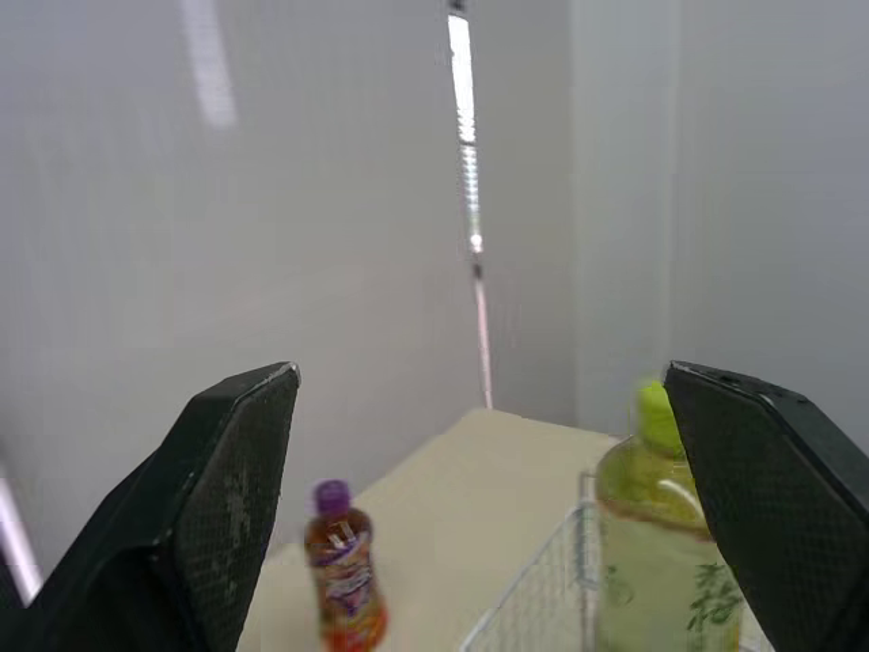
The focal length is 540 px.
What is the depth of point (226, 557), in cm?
6.8
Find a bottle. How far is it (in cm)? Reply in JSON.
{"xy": [340, 530], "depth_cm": 41.9}
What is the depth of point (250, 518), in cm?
7.6
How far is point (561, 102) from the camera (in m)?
0.873
